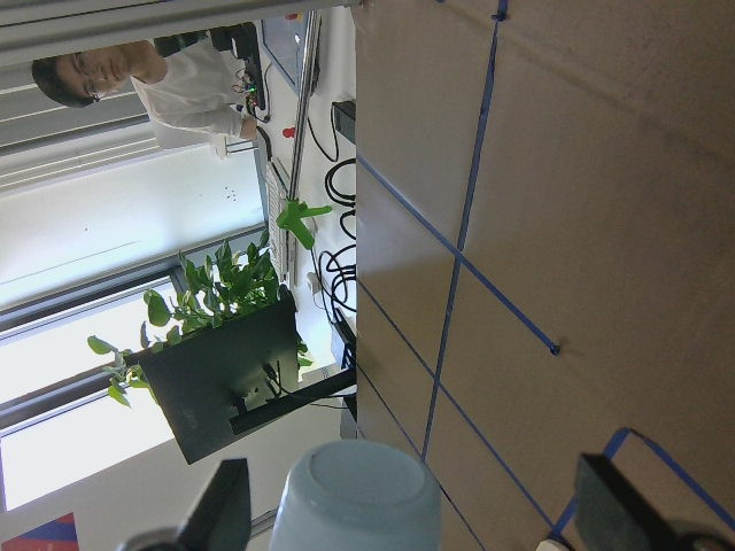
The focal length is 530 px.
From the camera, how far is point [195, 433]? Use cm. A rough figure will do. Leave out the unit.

123

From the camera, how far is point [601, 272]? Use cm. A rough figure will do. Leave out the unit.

42

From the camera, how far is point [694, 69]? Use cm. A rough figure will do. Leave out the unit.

31

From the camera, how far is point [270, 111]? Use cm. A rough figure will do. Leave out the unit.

125

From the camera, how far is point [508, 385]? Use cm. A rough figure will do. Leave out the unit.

60

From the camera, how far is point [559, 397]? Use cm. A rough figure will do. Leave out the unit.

53

